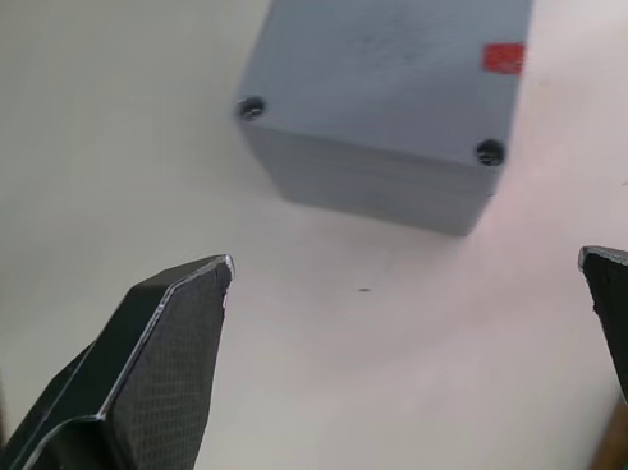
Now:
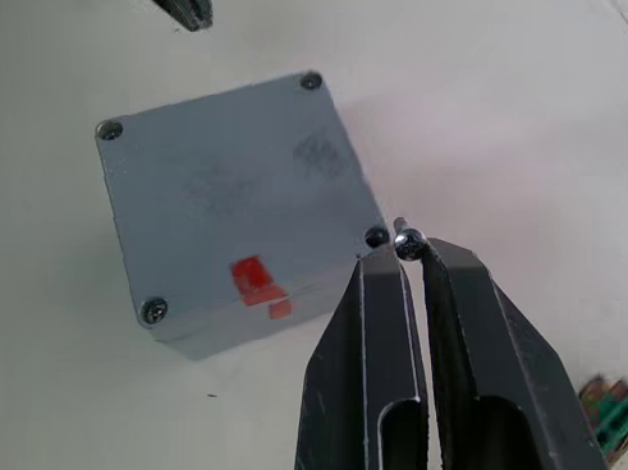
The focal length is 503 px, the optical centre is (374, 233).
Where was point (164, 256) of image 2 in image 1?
[341, 132]
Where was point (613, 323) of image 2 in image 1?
out of view
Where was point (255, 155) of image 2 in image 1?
[420, 10]
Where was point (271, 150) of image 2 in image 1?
[438, 3]
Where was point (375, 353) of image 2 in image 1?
on the gripper
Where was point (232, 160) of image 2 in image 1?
[395, 19]
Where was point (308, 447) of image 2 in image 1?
on the gripper
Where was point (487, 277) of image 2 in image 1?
on the gripper
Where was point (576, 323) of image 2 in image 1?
out of view
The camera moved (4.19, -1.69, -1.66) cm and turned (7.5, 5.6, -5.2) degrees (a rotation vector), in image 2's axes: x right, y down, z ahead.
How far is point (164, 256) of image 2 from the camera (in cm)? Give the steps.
In image 1: (341, 132)
Lens distortion: small
Without the rotation = (341, 132) rotated by (-7.5, -5.6, 5.2) degrees = (298, 194)
Parallax in x = 298 - 164 = 134 px
Pixels from centre = 298 - 374 = -76 px
Depth = (focal length · move right - pixels from centre · move ahead) / parallax = (503 · 4.19 - (-76) · (-1.66)) / 134 = (2107.57 - 126.16) / 134 = 1981.41 / 134 = 14.8 cm
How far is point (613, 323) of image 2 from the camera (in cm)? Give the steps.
In image 1: out of view, so can't triangulate
Depth ≈ 20.0 cm
